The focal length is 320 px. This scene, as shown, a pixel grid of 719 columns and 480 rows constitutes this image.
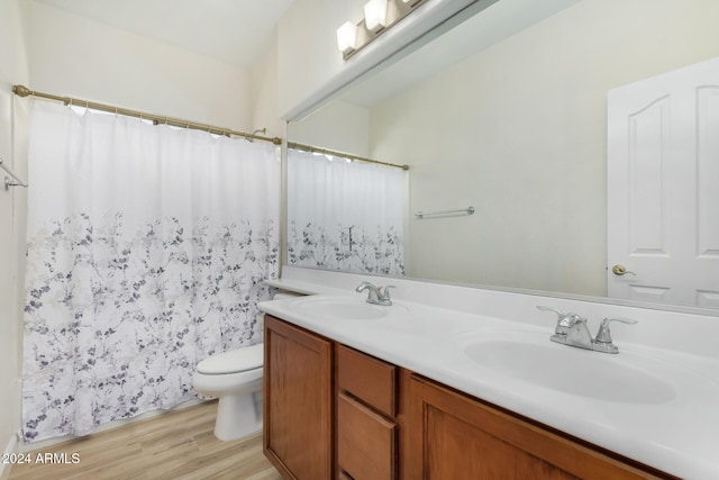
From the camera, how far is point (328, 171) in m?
2.13

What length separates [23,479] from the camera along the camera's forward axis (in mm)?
1487

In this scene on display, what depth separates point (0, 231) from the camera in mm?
1446

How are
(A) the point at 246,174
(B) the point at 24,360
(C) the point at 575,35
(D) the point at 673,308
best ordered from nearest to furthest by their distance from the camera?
(D) the point at 673,308 → (C) the point at 575,35 → (B) the point at 24,360 → (A) the point at 246,174

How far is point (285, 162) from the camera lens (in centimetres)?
238

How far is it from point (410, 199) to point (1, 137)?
1869mm

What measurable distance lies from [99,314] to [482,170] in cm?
215

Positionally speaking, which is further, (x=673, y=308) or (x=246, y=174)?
(x=246, y=174)

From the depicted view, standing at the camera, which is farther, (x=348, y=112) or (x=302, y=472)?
(x=348, y=112)

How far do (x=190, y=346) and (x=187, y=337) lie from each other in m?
0.07

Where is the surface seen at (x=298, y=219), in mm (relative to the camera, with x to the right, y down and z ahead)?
(-444, -147, 2326)

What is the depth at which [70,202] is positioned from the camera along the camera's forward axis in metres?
1.75

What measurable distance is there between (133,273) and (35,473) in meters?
1.01

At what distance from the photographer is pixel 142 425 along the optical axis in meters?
1.92

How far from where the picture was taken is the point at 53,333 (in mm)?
1691

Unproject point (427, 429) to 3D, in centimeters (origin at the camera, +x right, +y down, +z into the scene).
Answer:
(16, 44, 75)

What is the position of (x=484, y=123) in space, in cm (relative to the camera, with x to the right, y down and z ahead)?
(50, -47, 129)

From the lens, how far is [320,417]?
43.3 inches

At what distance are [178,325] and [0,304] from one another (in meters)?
0.81

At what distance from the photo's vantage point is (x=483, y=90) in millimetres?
1284

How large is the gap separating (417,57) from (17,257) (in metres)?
2.24

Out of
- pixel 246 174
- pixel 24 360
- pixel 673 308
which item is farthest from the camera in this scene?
pixel 246 174

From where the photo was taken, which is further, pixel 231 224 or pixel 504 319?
pixel 231 224
